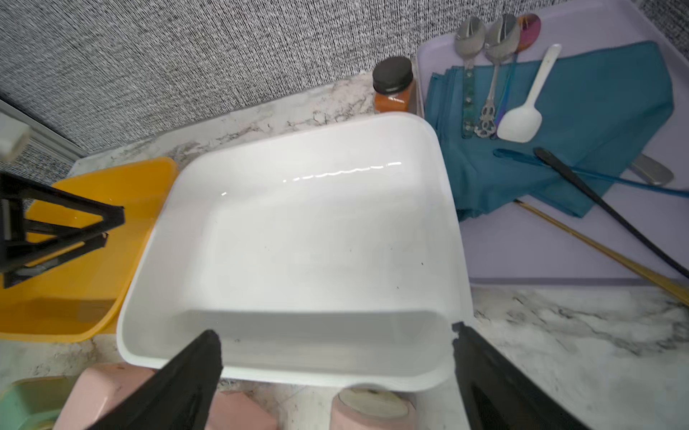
[request] Up or down, going by the wrist camera, to point the end effector at the pink sharpener at (373,410)?
[reply] down
[request] What's the lateral misalignment of the pink sharpener at (373,410) relative to the jaws?
[reply] 2.4 cm right
